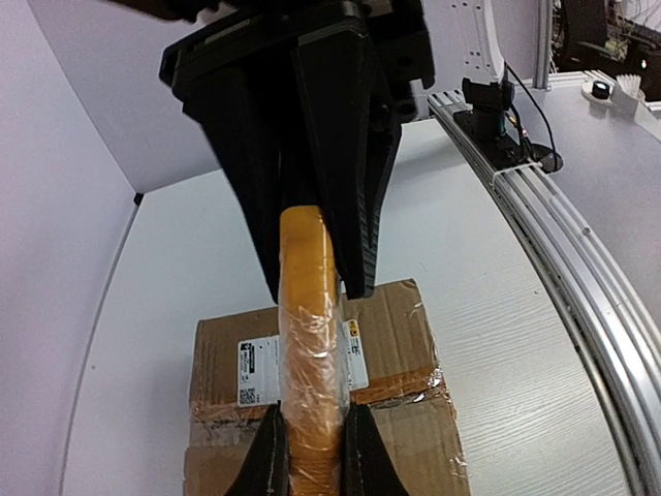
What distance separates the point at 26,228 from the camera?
441 mm

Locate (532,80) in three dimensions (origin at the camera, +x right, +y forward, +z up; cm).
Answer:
(53.1, 70.7, 40.5)

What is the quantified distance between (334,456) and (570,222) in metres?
0.518

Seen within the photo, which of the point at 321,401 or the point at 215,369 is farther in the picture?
the point at 215,369

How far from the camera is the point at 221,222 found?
0.635 metres

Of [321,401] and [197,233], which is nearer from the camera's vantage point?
[321,401]

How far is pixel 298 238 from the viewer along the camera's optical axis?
0.315 feet

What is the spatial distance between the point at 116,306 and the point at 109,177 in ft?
1.110

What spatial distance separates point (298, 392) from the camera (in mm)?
79

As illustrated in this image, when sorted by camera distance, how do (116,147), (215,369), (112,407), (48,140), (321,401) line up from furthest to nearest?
(116,147)
(48,140)
(112,407)
(215,369)
(321,401)

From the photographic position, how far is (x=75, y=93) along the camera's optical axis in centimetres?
60.7

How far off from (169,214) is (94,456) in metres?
0.495

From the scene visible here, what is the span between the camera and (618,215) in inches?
16.40

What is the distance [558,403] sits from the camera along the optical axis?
29.3 centimetres

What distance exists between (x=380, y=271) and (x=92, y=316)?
531 mm

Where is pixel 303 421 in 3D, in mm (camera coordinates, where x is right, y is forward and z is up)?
(-4, 76, -43)

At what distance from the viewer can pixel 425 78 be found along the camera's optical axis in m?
0.138

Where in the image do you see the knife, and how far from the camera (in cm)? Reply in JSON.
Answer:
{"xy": [310, 340], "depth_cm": 8.4}
